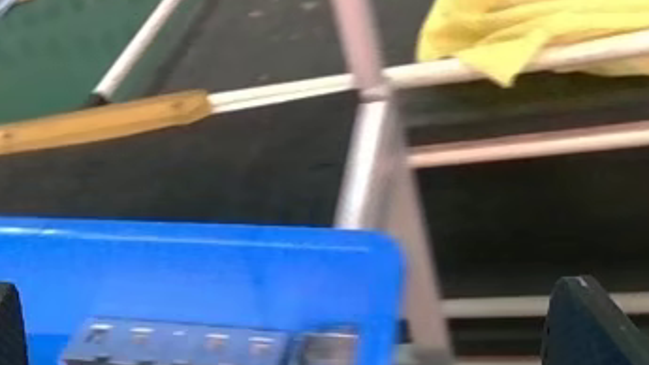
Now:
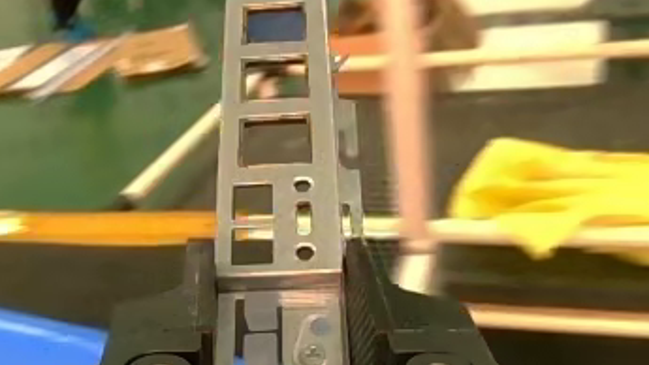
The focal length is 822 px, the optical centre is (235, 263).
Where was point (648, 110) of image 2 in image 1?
out of view
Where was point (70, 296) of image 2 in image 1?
[49, 197]
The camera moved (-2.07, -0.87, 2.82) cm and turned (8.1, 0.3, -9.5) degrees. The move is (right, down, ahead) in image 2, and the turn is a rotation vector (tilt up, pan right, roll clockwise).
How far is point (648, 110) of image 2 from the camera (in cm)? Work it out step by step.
Match in image 1: out of view, so can't triangulate
Depth ≈ 117.4 cm
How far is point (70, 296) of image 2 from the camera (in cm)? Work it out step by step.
Match in image 1: (49, 197)
Lens distortion: small
Corrected for the turn = (49, 197) rotated by (-8.1, -0.3, 9.5) degrees = (49, 283)
Parallax in x = 49 - 70 = -21 px
Pixels from centre = 49 - 235 = -186 px
Depth = (focal length × move right - pixels from centre × move ahead) / parallax = (822 × (-2.07) - (-186) × 2.82) / (-21) = (-1701.54 - (-524.52)) / (-21) = -1177.02 / (-21) = 56.0 cm
